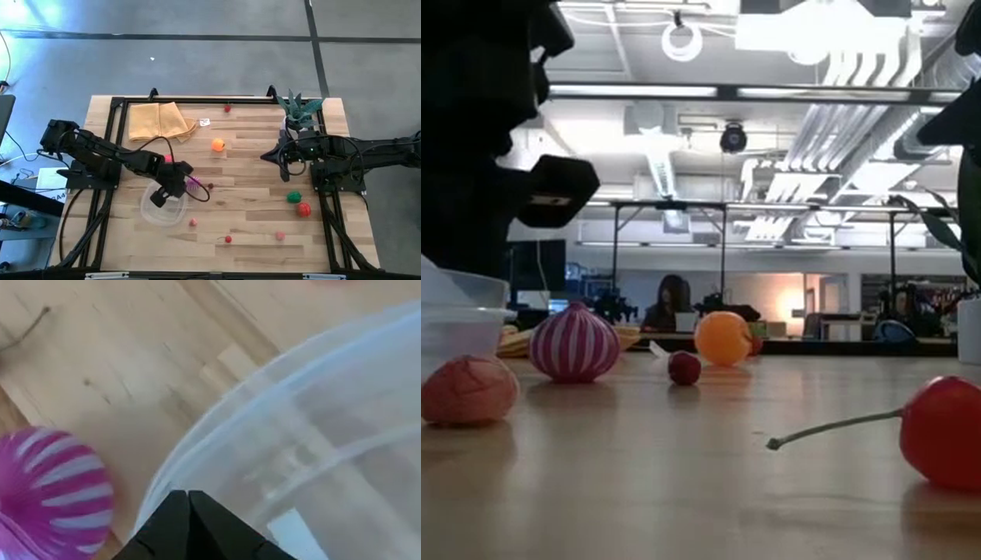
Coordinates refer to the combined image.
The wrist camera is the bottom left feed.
Euclidean distance, fingertips → the magenta striped ball at <33, 503> in m? No need to be exact. Answer in a sentence.
The separation between the fingertips and the magenta striped ball at <33, 503> measures 0.05 m.
